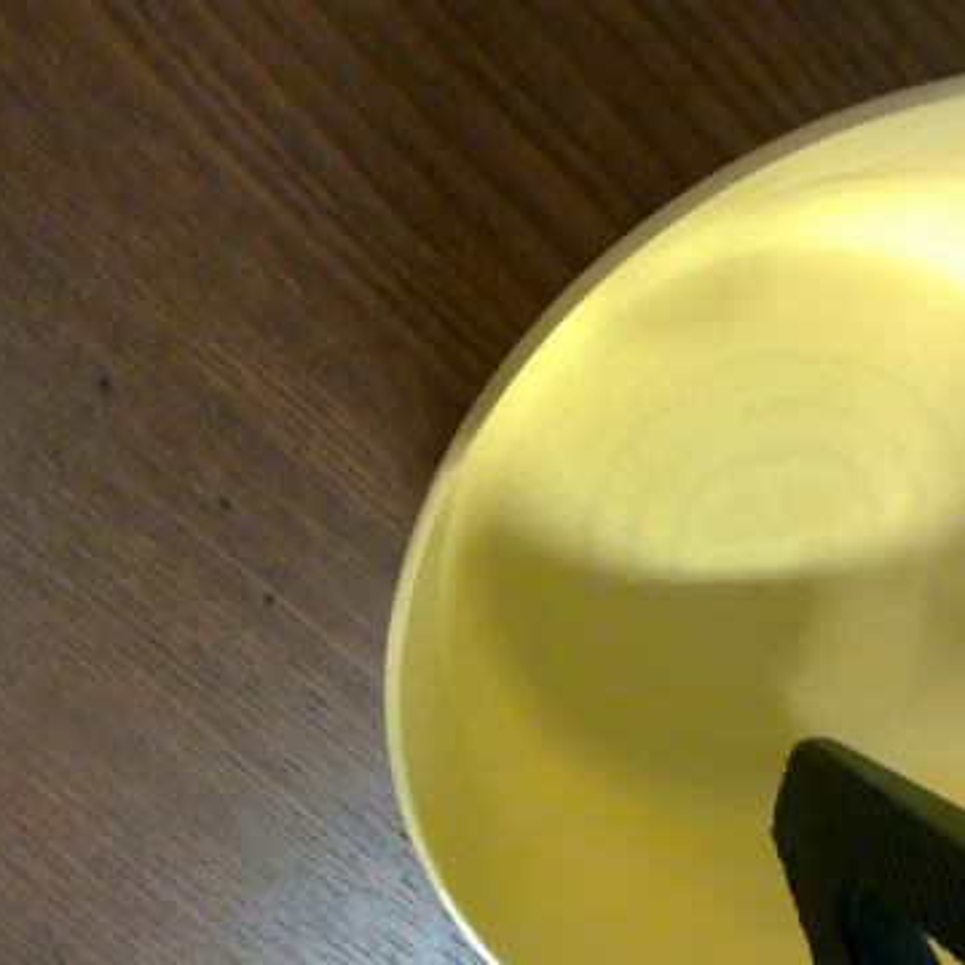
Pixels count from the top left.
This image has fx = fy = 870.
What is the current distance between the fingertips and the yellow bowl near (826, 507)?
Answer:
Distance is 8.7 centimeters.
